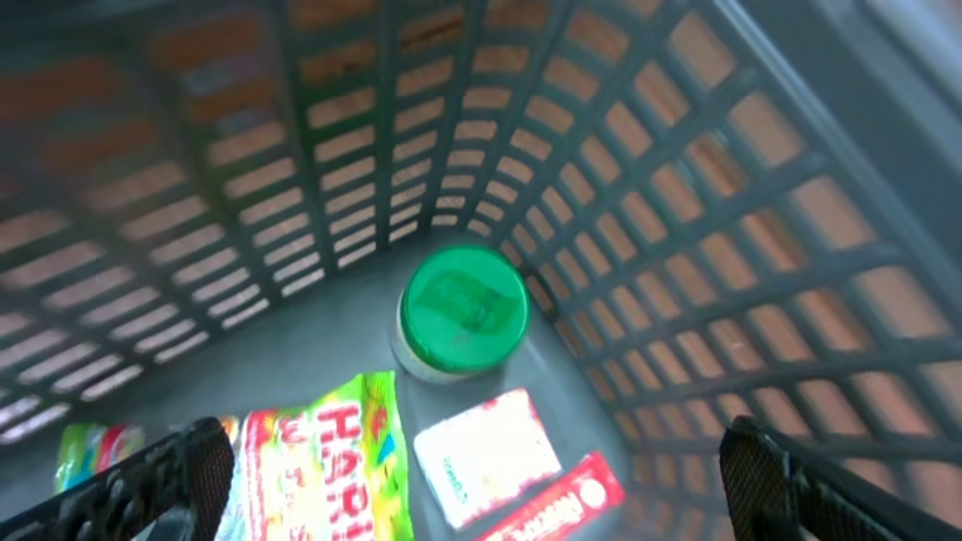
sideways + vertical offset from gripper axis to the white packet
Reply in plain English.

Pointing the fingers straight at the white packet calls for a shift of 0.001 m right and 0.151 m down.

How should I move, left or right, to get my gripper in line with the green-capped bottle? Reply in plain English.

Horizontally, the green-capped bottle is offset from the gripper to the left.

Fingertips: closer than 0.56 m to the red bar? Reply YES or NO.

YES.

How far does the arm still need to advance before the fingertips are even with the green-capped bottle? Reply in plain English.

Ignoring sideways offset, the green-capped bottle is ahead of the fingertips along the gripper's pointing direction by 0.148 m.

How far forward along the tool axis does the white packet sit relative to the gripper's fingertips? Reply in plain English.

The approach depth from the fingertips to the white packet is about 0.143 m.

